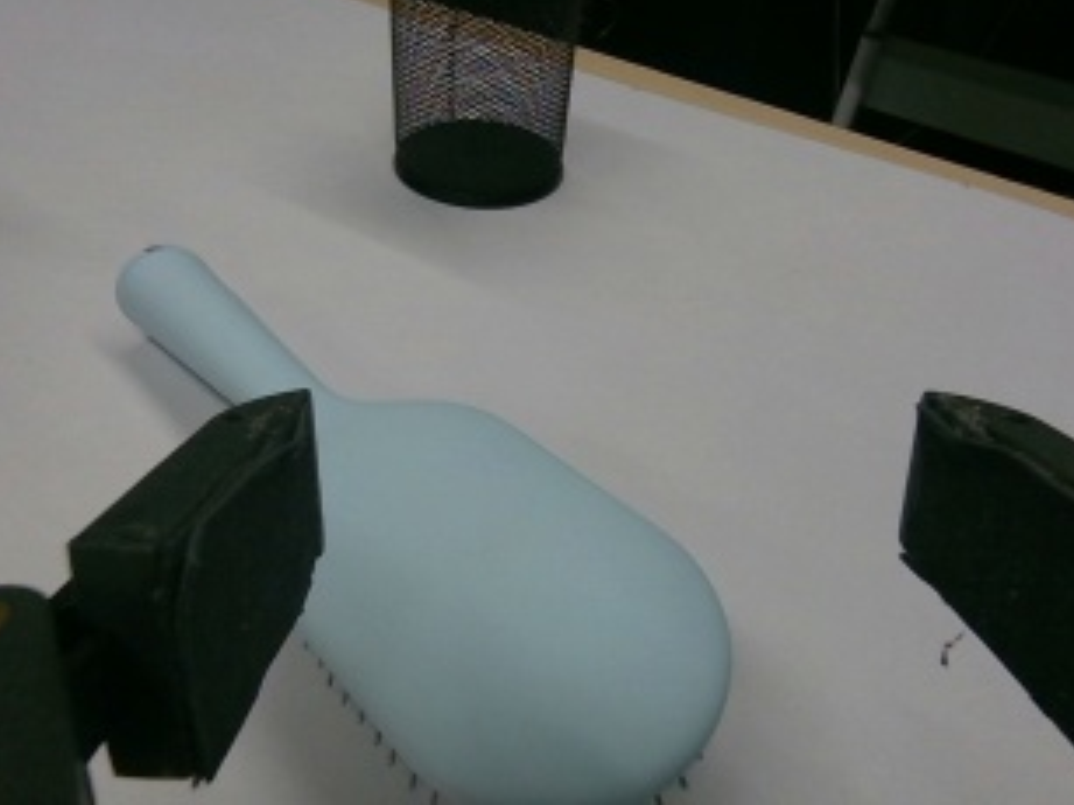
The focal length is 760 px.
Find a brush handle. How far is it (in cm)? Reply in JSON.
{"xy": [176, 299], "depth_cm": 23.0}
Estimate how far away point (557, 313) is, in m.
0.29
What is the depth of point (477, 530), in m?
0.16
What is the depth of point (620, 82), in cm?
52.8
